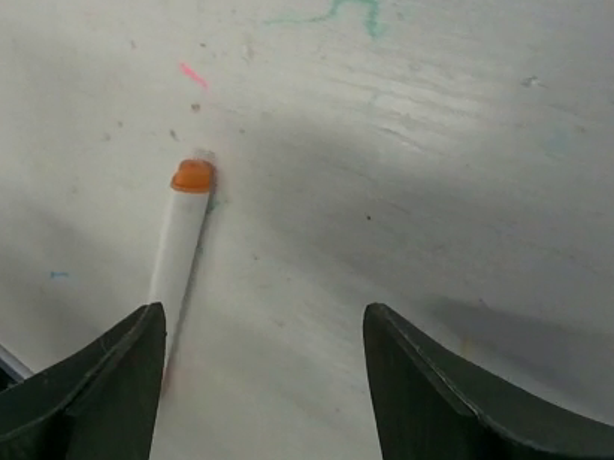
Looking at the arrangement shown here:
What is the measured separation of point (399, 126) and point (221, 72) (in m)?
0.059

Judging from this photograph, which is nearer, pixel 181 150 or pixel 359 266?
pixel 359 266

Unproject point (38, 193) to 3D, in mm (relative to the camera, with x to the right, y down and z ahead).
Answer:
(-121, -16, 257)

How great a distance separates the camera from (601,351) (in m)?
0.140

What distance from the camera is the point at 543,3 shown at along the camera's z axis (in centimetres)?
12.2

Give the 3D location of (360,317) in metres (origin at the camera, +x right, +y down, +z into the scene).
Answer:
(0.016, 0.026, 0.177)

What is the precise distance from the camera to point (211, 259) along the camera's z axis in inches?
8.09

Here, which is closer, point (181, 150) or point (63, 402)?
point (63, 402)

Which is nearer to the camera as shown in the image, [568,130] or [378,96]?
[568,130]

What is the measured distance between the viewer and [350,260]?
0.564ft

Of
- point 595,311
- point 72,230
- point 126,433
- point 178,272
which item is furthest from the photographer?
point 72,230

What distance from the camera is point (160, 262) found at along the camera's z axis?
0.220 metres

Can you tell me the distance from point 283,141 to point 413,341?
7.6 cm

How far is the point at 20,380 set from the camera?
0.328 m

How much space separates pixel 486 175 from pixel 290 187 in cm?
5.8

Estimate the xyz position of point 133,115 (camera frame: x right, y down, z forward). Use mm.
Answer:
(-62, -41, 204)

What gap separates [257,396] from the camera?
0.710 ft

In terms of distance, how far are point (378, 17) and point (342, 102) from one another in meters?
0.024

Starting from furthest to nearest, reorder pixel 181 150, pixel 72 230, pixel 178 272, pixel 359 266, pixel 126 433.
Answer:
pixel 72 230 > pixel 178 272 > pixel 181 150 > pixel 359 266 > pixel 126 433

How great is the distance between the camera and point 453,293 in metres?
0.157

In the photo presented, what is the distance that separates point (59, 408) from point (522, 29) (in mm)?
114

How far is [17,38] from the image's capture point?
228 millimetres

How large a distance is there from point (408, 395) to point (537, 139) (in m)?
0.064
